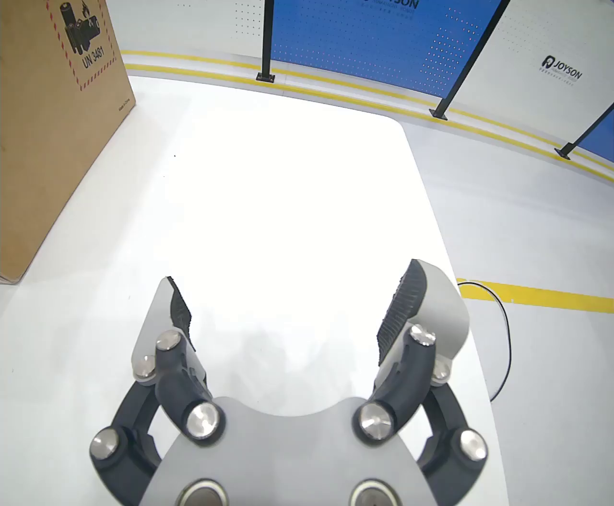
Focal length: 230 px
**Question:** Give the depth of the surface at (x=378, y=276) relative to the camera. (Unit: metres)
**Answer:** approx. 0.228 m

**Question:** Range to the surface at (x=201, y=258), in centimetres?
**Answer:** approx. 21.7 cm

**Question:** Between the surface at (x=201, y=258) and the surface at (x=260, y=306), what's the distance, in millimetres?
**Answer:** approx. 74 mm

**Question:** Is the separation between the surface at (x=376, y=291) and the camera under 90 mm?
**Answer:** no

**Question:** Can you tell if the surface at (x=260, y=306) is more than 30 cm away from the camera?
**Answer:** no

